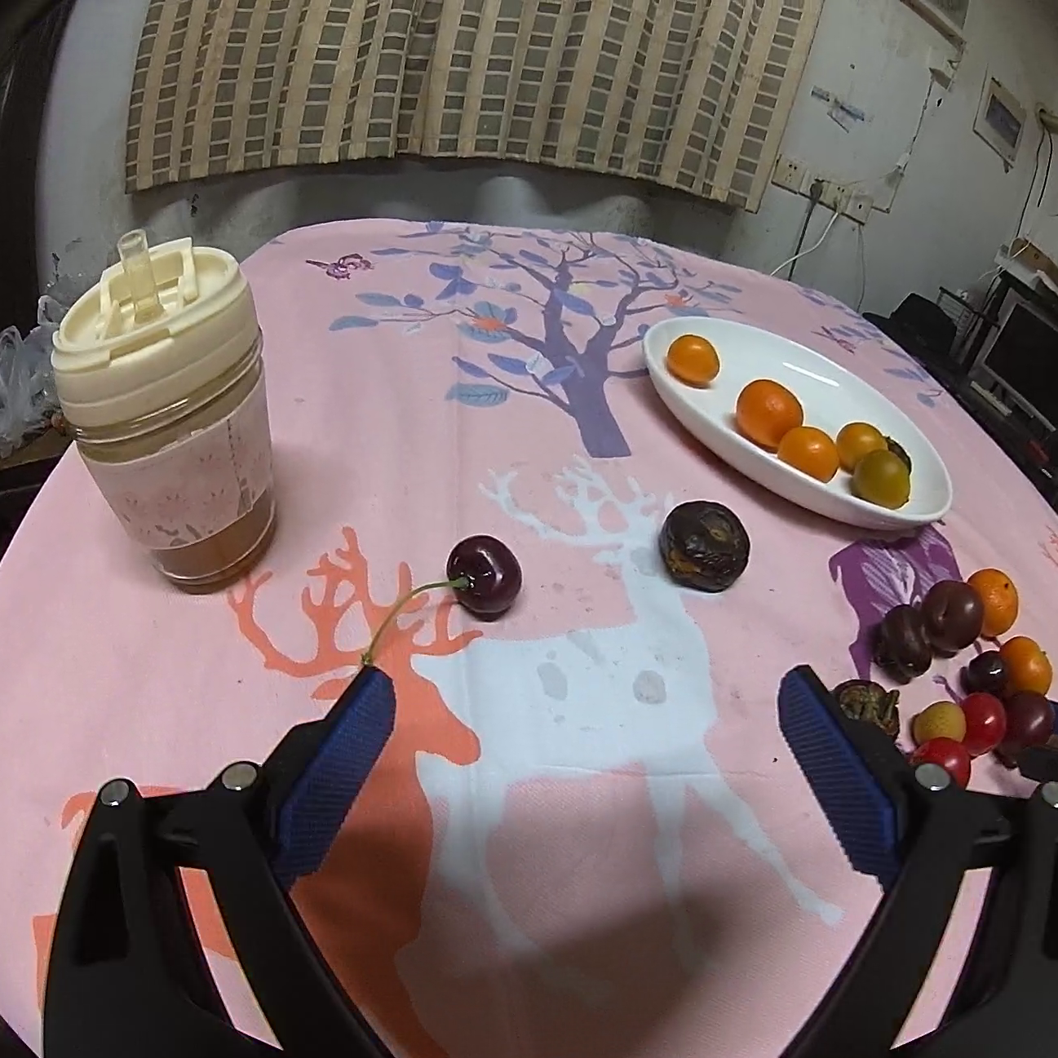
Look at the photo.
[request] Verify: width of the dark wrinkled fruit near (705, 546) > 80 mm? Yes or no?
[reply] no
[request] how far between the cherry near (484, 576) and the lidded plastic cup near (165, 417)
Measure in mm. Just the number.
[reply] 125
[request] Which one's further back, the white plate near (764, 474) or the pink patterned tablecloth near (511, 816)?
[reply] white plate
